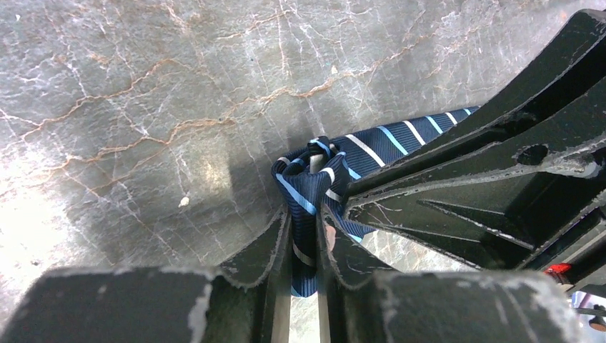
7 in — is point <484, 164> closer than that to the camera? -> Yes.
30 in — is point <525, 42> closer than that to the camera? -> Yes.
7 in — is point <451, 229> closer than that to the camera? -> Yes.
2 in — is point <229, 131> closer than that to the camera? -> No.
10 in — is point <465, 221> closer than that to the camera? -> Yes.
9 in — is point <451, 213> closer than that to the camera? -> Yes.
